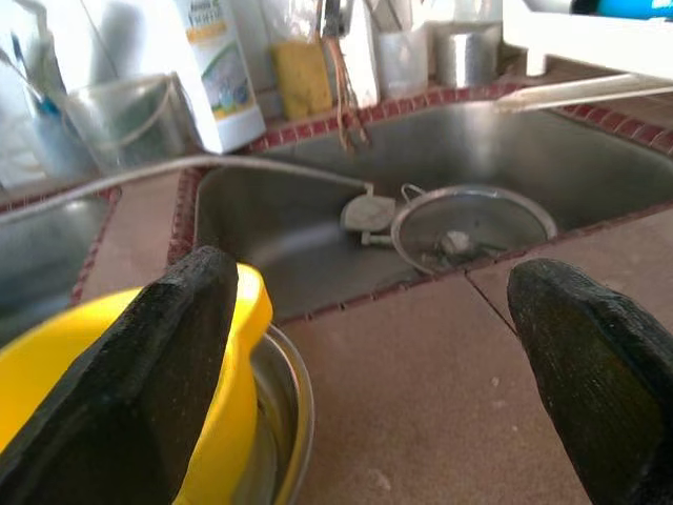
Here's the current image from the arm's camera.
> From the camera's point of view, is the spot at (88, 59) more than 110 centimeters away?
no
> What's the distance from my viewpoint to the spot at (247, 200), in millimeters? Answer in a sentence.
The spot at (247, 200) has a depth from the camera of 525 millimeters.
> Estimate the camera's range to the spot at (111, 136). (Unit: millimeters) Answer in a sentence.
The distance between the lens and the spot at (111, 136) is 442 millimeters.
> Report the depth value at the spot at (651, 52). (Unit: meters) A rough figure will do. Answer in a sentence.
In this image, the depth of the spot at (651, 52) is roughly 0.34 meters.
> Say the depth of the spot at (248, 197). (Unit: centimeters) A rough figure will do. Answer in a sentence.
The spot at (248, 197) sits 52 centimeters from the camera.
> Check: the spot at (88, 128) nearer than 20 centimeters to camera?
no
